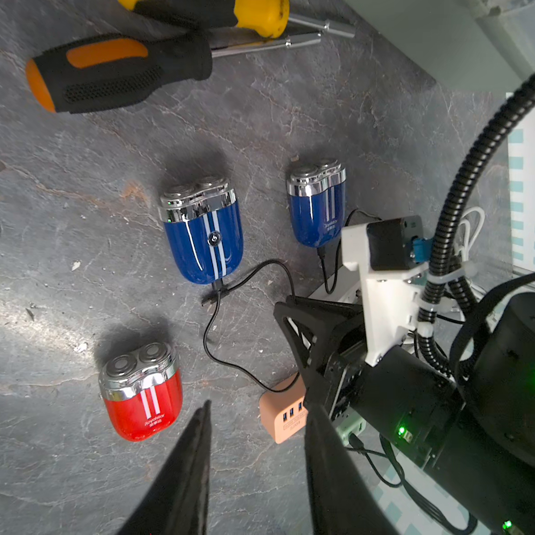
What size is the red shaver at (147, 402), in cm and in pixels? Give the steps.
Actual size ≈ 6.6 cm
Edge pixels: (130, 352), (158, 432)
Size in pixels = √((158 - 130)² + (432 - 352)²) = 85 px
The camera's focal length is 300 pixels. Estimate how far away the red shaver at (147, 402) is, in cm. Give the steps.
Distance = focal length × actual size / size in pixels = 300 × 6.6 / 85 = 23.3 cm
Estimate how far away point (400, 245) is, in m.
0.181
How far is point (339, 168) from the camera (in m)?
0.256
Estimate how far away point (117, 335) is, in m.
0.227
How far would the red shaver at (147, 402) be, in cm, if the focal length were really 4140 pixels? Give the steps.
Distance = focal length × actual size / size in pixels = 4140 × 6.6 / 85 = 321.5 cm
